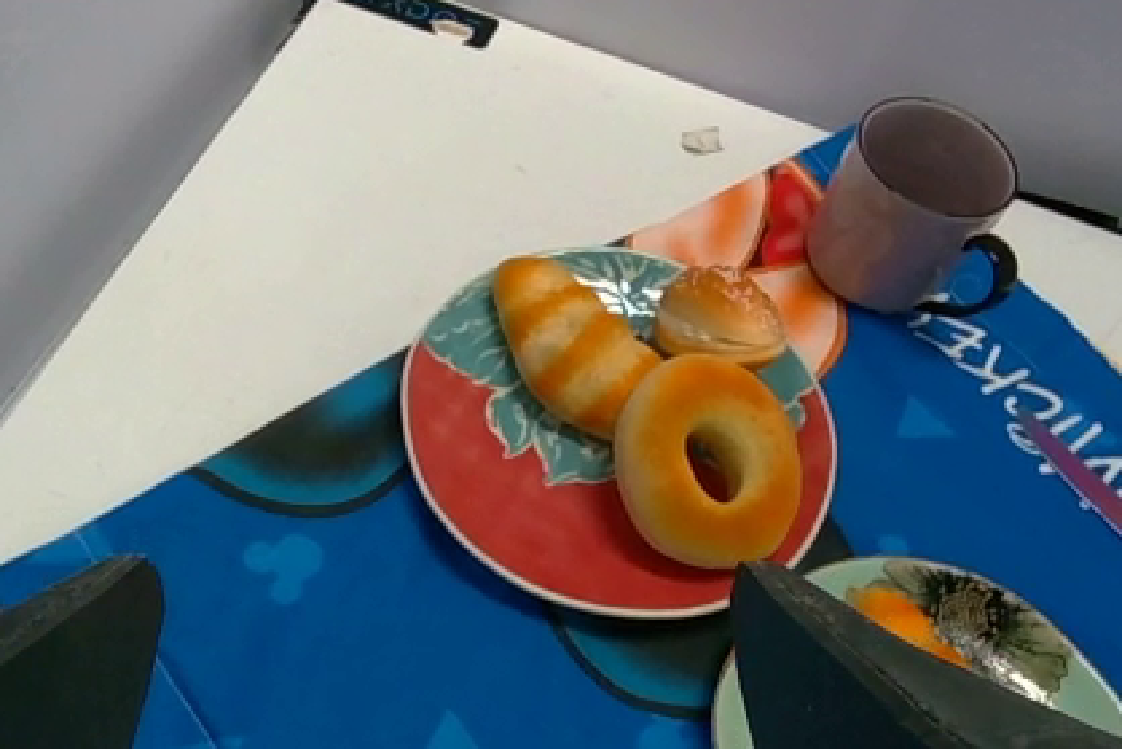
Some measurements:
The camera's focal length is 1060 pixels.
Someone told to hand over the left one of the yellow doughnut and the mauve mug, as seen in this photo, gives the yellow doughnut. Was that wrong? no
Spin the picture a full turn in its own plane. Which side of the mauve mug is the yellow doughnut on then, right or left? left
